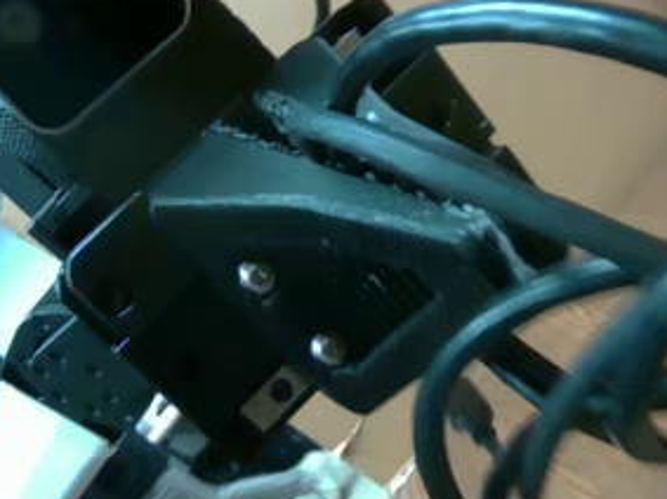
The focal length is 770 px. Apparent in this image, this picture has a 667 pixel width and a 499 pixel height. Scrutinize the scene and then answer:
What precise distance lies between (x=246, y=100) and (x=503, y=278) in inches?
3.50

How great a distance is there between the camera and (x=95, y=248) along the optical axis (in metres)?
0.151

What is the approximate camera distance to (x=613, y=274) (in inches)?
3.67

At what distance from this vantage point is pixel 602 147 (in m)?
1.072

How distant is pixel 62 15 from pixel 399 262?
0.081m

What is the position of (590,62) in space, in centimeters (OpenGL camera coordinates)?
(34.9, 25.2, -105.3)

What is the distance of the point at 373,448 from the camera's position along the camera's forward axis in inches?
43.51

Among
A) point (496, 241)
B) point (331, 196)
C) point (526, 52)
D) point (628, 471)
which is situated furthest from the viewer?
point (526, 52)

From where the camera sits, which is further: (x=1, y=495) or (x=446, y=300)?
(x=1, y=495)

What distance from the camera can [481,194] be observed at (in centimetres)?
10.3

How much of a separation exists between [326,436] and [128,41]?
99.1 centimetres

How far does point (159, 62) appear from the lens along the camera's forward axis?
0.158 meters

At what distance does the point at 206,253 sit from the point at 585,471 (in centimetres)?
72.5

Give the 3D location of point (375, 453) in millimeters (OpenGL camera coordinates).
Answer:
(63, -301, -1108)

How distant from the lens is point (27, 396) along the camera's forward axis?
317 mm

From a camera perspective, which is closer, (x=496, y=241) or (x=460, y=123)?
(x=496, y=241)

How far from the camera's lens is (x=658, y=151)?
1.082m

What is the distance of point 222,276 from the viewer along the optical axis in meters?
0.154

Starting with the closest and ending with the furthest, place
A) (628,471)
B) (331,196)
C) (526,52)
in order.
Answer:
1. (331,196)
2. (628,471)
3. (526,52)

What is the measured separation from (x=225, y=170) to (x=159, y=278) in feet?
0.100

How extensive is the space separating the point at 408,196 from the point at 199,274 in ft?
0.198

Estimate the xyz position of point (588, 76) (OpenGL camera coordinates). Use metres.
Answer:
(0.347, 0.234, -1.055)

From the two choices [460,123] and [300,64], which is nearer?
[300,64]
